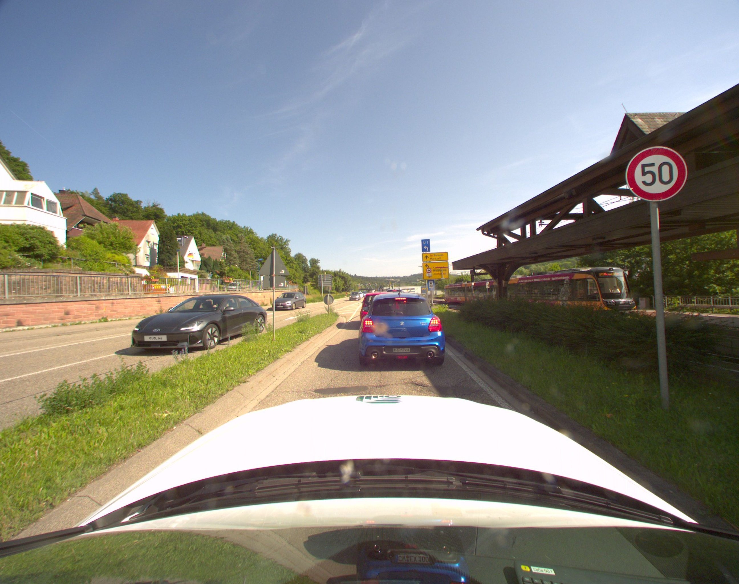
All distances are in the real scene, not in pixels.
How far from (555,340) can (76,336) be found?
15.6 metres

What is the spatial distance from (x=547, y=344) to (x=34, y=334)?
1678cm

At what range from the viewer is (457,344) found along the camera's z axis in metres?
7.06

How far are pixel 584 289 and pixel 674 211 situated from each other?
17050mm

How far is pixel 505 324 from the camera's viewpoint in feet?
28.3

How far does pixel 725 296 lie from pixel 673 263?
15.0ft

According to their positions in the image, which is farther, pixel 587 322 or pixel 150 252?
pixel 150 252

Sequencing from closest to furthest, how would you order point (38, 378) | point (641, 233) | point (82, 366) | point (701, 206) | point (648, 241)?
1. point (701, 206)
2. point (38, 378)
3. point (82, 366)
4. point (641, 233)
5. point (648, 241)

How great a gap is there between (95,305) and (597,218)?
2052 cm

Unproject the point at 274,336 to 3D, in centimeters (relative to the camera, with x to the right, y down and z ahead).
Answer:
(-303, 136, 835)

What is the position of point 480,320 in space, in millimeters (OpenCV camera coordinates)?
(4025, 1123, 10515)

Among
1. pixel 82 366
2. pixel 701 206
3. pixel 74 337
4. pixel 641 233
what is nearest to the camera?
pixel 701 206

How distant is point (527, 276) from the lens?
997 inches

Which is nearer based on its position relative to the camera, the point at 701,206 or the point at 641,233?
the point at 701,206

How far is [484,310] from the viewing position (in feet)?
32.2

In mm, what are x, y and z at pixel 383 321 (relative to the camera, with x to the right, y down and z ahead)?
(171, 599, 5363)

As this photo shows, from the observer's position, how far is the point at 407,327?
5324 mm

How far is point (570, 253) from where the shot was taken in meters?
10.1

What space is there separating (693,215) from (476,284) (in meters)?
33.2

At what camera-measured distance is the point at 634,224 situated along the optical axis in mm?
5011

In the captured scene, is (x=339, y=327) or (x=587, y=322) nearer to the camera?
(x=587, y=322)

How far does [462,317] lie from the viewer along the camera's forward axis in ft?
38.9

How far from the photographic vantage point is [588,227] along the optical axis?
6.05 m
